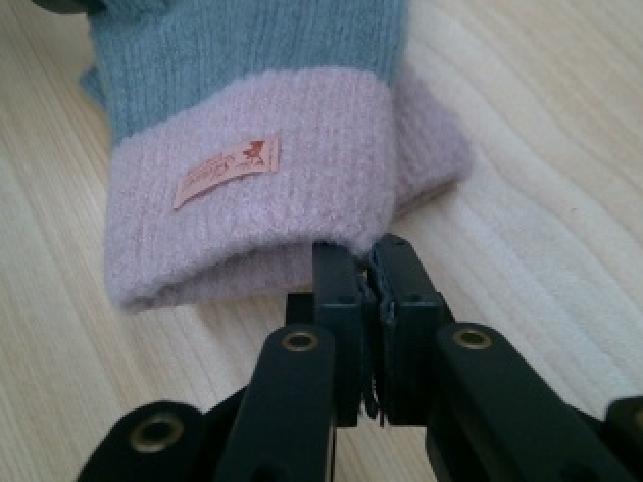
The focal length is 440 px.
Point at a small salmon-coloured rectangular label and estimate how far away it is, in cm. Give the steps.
Location: (250, 158)
Endpoints: (179, 187), (278, 149)
Span in pixels = √((278 − 179)² + (187 − 149)²) = 106 px
Physical span ≈ 3.0 cm
Distance from the camera = focal length × physical span / span in pixels = 440 × 3.0 / 106 = 12.5 cm
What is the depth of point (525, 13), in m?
0.163
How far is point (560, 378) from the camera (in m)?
0.133
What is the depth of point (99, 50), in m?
0.148
